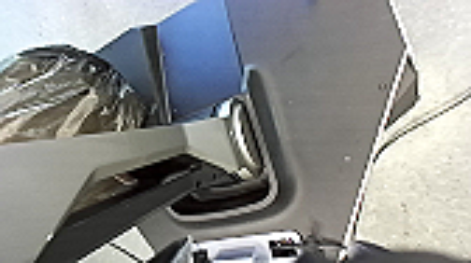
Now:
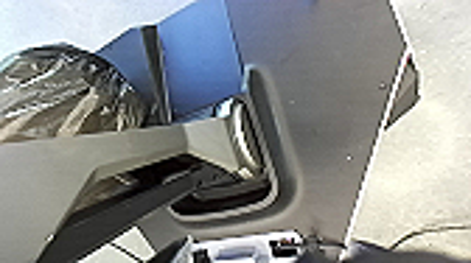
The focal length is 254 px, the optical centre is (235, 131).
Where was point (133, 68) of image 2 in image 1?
[133, 69]
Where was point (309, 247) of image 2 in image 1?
[309, 247]
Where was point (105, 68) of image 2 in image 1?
[105, 68]
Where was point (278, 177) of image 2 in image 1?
[278, 178]
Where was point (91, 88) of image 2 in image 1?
[90, 88]
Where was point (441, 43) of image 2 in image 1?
[442, 42]
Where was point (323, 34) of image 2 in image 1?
[323, 35]
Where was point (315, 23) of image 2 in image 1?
[314, 23]
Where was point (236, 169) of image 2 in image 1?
[236, 169]
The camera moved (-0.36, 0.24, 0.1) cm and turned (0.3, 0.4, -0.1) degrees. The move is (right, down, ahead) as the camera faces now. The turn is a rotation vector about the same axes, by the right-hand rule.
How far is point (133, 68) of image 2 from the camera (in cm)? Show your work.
In image 1: (133, 69)
Lens distortion: small
With the camera's turn undone = (133, 69) rotated by (-0.3, -0.4, 0.1) degrees = (131, 70)
Parallax in x = 131 - 133 = -2 px, too small to triangulate
Estimated depth ~ 51.8 cm
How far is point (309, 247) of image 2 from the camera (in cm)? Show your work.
In image 1: (309, 247)
Lens distortion: small
With the camera's turn undone = (309, 247) rotated by (-0.3, -0.4, 0.1) degrees = (307, 249)
Parallax in x = 307 - 309 = -2 px, too small to triangulate
Estimated depth ~ 38.6 cm
